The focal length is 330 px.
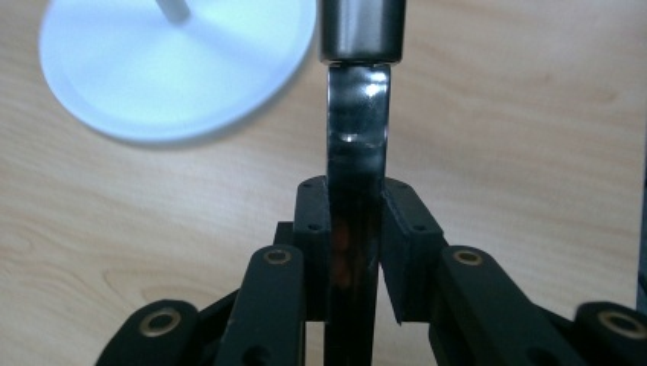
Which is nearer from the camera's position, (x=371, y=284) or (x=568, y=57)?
(x=371, y=284)

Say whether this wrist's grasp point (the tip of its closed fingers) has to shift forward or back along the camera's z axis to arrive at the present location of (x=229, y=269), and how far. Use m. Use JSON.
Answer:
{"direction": "forward", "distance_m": 0.086}

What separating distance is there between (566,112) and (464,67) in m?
0.072

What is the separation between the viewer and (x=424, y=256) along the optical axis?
0.242 ft

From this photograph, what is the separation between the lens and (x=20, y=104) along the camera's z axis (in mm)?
242

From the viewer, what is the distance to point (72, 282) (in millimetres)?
200

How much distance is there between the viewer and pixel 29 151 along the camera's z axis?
0.230 metres

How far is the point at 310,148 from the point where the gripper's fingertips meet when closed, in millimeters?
113

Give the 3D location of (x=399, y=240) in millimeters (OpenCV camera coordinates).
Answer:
(18, 14, 78)

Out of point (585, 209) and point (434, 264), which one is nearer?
point (434, 264)

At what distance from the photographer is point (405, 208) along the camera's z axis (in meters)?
0.084

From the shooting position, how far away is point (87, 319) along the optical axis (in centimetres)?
19.3

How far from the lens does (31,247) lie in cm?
20.9

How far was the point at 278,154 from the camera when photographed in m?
0.220

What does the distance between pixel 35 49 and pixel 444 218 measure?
0.329 meters

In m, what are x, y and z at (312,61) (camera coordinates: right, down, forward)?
(-0.008, -0.088, 0.241)

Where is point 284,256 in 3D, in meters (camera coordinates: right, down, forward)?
(-0.008, 0.016, 0.070)

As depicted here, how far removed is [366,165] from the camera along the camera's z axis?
0.087 metres

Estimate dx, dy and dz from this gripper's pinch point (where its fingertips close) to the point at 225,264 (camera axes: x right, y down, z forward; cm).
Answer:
(-6.8, 4.3, 8.7)

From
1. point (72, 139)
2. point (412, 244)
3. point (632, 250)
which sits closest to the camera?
point (412, 244)

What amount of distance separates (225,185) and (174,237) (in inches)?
1.74

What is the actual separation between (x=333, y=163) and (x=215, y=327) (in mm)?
47

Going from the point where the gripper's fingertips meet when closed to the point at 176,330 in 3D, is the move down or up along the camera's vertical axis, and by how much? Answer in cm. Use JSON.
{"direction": "down", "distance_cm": 1.8}

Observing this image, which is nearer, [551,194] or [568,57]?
[551,194]

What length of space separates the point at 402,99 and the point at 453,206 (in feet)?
0.263

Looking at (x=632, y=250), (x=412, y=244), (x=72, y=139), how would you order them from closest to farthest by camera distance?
1. (x=412, y=244)
2. (x=632, y=250)
3. (x=72, y=139)

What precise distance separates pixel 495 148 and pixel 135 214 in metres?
0.236
